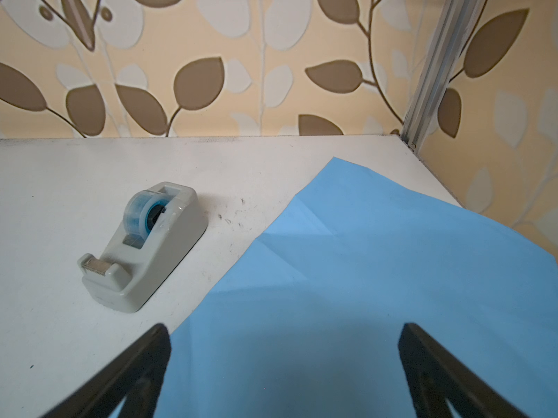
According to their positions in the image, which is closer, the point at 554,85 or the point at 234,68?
the point at 554,85

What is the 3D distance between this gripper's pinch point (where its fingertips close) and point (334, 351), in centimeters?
11.8

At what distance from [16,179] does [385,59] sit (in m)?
0.637

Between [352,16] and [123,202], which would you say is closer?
[123,202]

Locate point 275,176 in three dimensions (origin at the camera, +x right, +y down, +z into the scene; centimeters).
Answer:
(-0.4, -4.9, 37.1)

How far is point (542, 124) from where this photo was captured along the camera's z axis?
253 mm

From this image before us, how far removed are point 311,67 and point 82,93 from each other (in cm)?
42.3

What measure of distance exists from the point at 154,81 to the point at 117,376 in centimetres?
47.2

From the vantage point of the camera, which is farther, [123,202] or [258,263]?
[123,202]

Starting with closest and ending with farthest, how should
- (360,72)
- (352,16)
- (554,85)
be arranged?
(554,85), (352,16), (360,72)

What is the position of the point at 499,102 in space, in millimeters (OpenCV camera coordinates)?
(290, -131, 302)

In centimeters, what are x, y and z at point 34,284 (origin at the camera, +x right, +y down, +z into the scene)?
(-23.7, 6.8, 23.1)

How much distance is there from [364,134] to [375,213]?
0.821 ft

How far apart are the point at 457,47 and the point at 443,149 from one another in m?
0.149

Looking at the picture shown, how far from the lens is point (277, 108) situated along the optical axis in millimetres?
460

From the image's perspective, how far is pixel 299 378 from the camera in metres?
0.176

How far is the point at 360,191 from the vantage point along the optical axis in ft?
1.125

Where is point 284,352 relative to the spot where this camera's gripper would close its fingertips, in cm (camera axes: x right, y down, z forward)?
(0.3, 5.8, 9.3)

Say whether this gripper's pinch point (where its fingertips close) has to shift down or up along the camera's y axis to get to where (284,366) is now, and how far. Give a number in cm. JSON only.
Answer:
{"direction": "down", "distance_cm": 6.4}

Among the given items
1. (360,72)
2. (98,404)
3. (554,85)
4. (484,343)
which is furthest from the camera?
(360,72)

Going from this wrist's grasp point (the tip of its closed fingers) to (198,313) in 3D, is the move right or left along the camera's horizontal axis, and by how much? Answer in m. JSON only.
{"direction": "left", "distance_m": 0.073}

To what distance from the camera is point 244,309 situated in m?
0.214

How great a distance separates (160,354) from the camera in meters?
0.100

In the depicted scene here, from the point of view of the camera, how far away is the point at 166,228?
0.733ft

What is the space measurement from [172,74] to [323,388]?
1.581 feet

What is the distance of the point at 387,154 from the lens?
0.431 meters

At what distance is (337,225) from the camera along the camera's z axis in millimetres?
290
